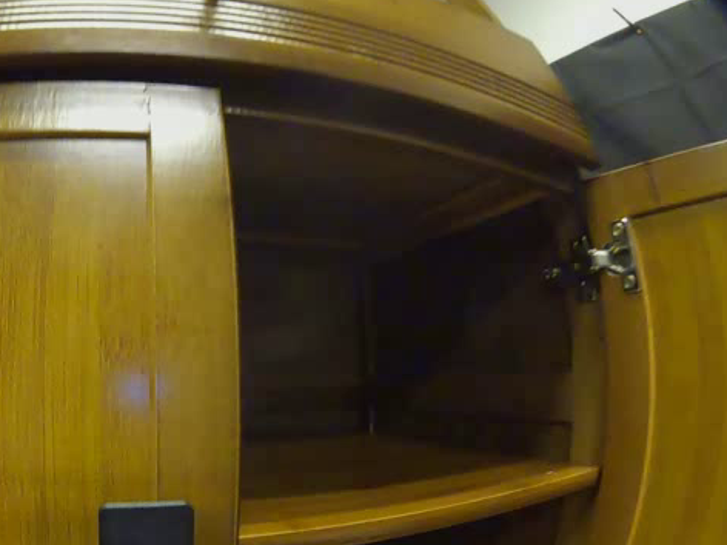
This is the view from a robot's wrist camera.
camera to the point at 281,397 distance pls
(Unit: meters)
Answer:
roughly 0.510 m
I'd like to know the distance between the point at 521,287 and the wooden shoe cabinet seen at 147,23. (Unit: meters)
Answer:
roughly 0.360 m
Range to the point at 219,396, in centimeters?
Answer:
roughly 15.1 cm
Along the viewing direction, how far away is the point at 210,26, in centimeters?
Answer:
roughly 18.6 cm
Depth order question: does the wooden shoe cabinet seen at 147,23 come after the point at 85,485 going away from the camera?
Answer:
yes
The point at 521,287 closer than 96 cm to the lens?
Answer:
yes
